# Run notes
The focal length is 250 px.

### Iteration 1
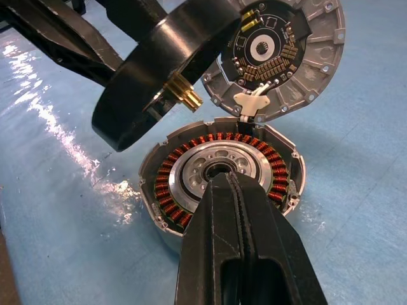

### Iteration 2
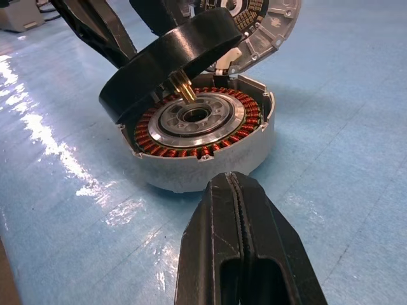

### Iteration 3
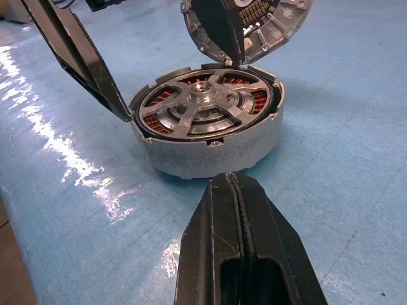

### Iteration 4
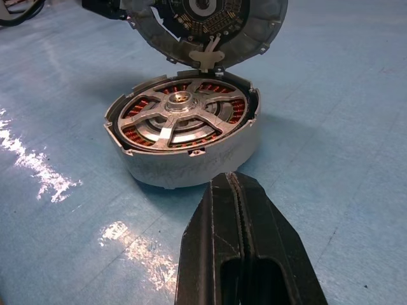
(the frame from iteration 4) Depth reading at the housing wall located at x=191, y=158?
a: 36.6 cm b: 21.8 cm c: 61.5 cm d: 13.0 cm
d
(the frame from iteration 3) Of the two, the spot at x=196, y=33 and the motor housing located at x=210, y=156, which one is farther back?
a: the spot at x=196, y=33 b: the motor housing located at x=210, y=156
a
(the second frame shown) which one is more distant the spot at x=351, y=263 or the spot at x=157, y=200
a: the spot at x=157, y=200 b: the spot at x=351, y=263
a
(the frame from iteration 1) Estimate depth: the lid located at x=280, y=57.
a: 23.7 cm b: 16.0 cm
b
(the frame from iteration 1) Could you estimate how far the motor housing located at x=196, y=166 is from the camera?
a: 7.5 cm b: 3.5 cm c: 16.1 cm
c
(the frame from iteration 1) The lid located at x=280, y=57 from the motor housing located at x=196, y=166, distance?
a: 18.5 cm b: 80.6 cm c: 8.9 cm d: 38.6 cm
c
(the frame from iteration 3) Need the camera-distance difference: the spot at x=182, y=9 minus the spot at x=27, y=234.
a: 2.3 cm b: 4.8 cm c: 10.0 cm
b
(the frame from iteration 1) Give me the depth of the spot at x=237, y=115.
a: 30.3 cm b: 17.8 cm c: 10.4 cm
b
